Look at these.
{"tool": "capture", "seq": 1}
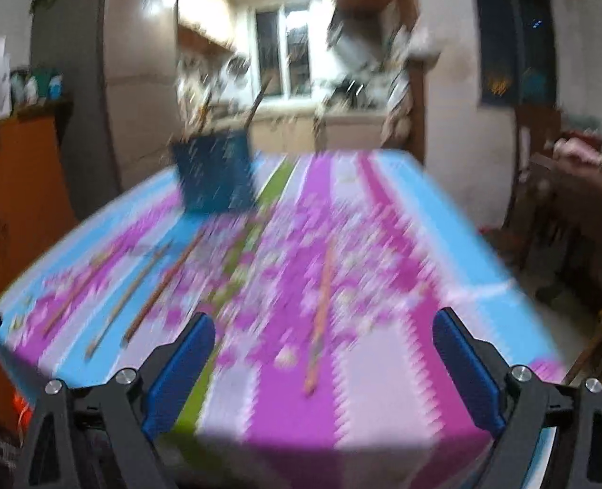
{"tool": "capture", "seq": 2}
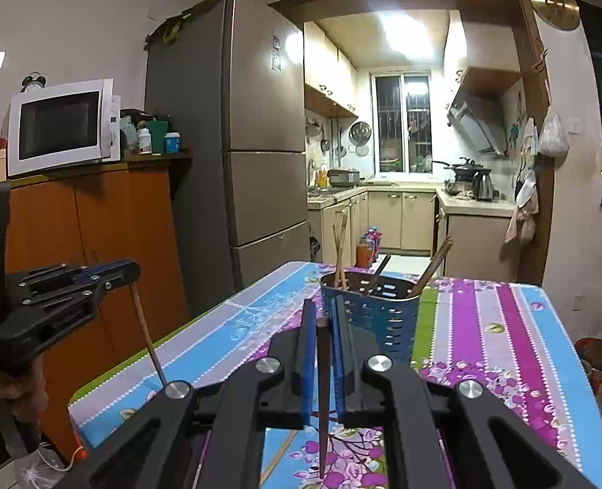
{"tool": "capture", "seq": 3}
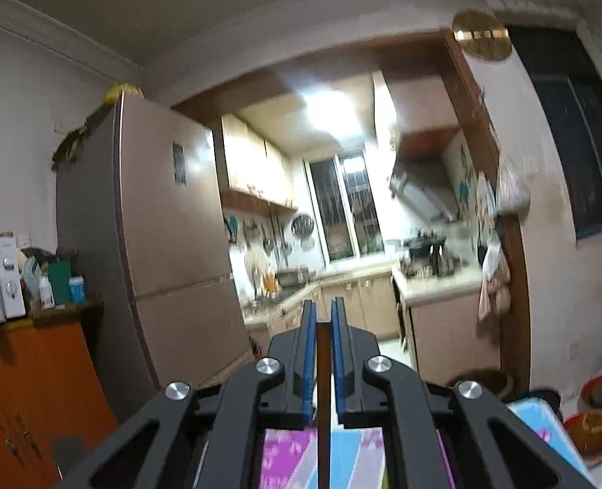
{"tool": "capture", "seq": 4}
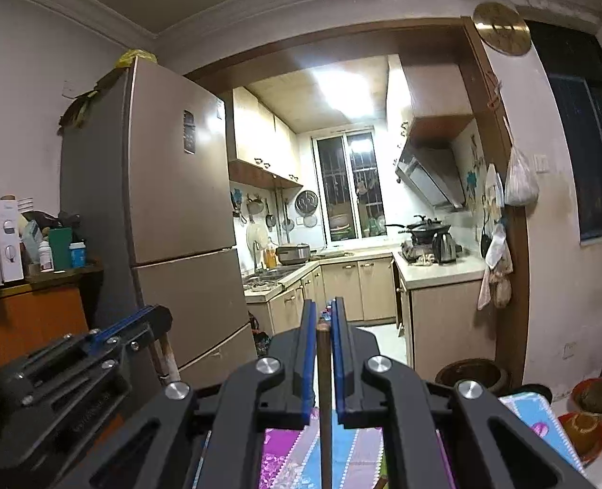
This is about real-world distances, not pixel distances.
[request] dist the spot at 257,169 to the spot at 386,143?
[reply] 71.2 in
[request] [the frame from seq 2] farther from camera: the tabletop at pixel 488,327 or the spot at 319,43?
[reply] the spot at 319,43
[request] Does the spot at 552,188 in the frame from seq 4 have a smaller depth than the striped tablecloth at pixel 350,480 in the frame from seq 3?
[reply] no
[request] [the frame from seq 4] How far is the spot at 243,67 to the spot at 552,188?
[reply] 68.1 in
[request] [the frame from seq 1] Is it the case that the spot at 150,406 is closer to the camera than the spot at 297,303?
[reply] yes
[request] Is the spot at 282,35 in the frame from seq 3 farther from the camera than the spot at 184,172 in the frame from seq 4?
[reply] yes
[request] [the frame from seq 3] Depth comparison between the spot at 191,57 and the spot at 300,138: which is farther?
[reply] the spot at 300,138
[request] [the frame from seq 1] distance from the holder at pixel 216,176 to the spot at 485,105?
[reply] 65.6 in
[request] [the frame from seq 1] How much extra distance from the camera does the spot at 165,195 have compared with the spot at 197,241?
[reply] 9.1 in
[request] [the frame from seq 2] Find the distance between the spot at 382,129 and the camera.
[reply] 134.7 in
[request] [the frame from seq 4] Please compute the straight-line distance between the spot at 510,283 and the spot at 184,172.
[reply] 59.3 in
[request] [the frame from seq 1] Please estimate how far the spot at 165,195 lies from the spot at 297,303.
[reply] 20.3 in
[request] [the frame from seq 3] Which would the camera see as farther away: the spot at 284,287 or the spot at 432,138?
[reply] the spot at 284,287
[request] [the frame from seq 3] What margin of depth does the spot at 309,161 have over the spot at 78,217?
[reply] 106.7 in
